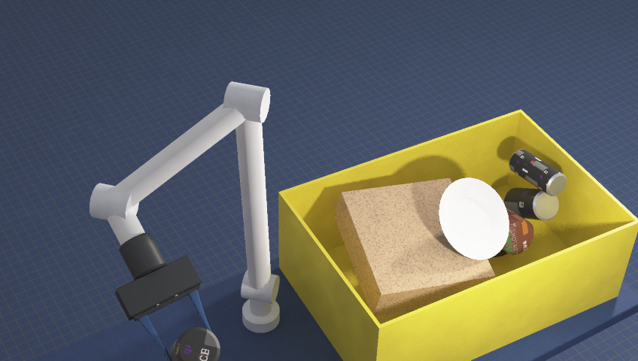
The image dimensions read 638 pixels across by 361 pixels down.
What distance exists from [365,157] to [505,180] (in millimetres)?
1241

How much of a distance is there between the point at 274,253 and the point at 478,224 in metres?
1.298

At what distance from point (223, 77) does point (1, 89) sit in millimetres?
819

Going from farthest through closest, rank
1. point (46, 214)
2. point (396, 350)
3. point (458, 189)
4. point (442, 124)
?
point (442, 124)
point (46, 214)
point (458, 189)
point (396, 350)

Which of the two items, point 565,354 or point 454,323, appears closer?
point 454,323

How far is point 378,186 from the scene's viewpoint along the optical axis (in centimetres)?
229.9

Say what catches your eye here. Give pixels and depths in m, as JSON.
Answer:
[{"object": "box", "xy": [404, 247], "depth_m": 2.116}]

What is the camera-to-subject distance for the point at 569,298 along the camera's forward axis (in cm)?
217.8

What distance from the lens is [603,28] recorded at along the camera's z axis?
4343 millimetres

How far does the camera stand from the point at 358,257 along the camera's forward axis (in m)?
2.126

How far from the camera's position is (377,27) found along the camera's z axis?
4.314 metres

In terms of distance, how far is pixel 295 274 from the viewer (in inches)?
87.93

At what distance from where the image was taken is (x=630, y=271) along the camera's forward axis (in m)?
3.343

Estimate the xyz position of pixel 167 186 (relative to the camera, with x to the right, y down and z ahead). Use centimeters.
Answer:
(-50.6, 1.9, 359.0)

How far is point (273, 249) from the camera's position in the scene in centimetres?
338.2

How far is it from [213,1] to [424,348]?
269.9 cm

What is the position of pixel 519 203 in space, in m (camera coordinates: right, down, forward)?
(0.430, 0.049, 2.306)

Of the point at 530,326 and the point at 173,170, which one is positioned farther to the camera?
the point at 530,326
